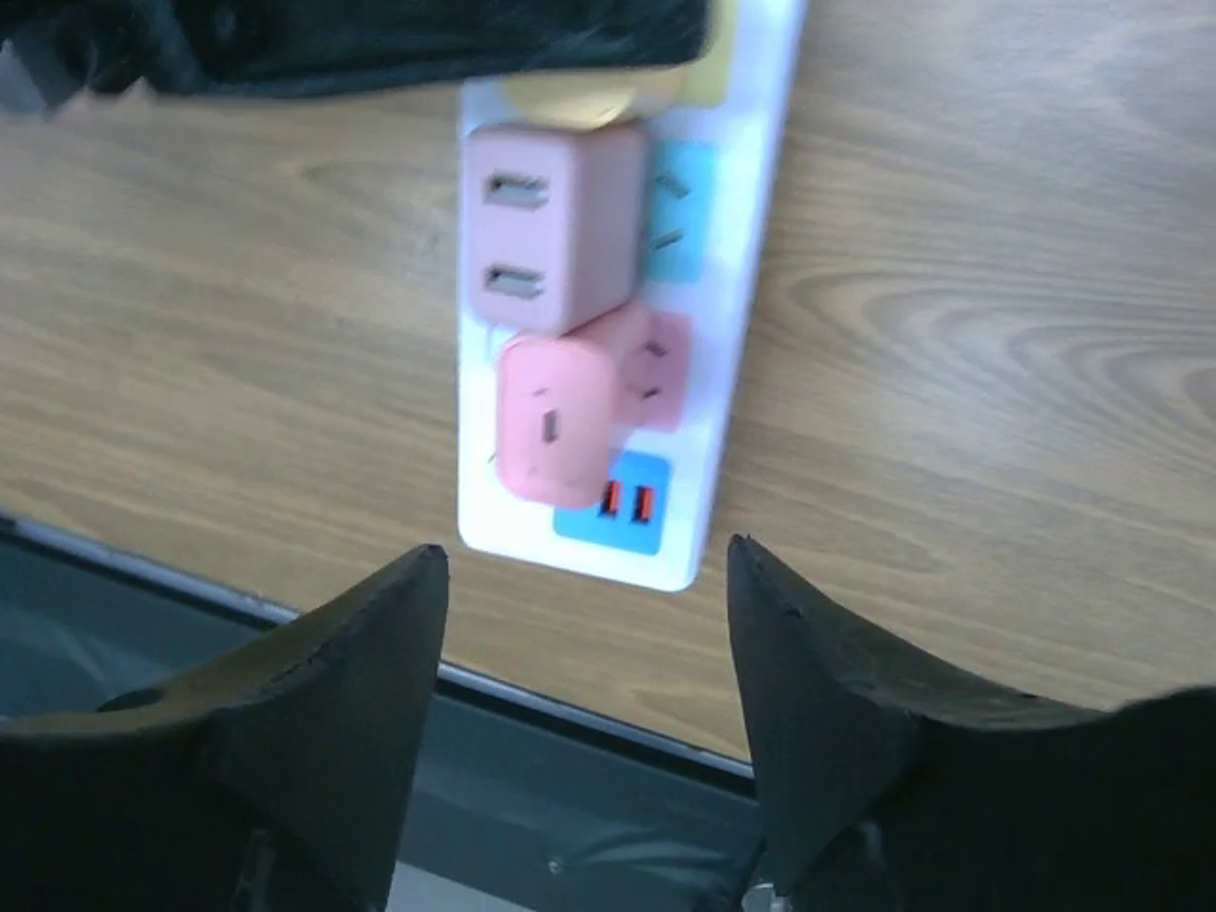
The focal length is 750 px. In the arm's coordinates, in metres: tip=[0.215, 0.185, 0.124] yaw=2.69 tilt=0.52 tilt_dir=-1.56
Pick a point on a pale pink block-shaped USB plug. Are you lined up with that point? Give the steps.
Pale pink block-shaped USB plug: pixel (567, 399)
Where the gripper would land: (654, 433)
Gap right in the image ≈ -0.010 m
Gap up in the image ≈ 0.024 m
Image right, in the arm's axes = (cos(yaw), sin(yaw)) = (cos(2.69), sin(2.69)) = (-0.900, 0.436)
Image up, in the arm's axes = (-sin(yaw), cos(yaw)) = (-0.436, -0.900)
Move = gap right · image right + gap up · image up = -0.010 · (-0.900, 0.436) + 0.024 · (-0.436, -0.900) = (-0.001, -0.026) m
Target = tip + move = (0.215, 0.185) + (-0.001, -0.026) = (0.214, 0.159) m
Distance to move = √((-0.001)² + (-0.026)²) = 0.026 m
Lined up (within 0.02 m)? 0.026 ≥ 0.02, so no
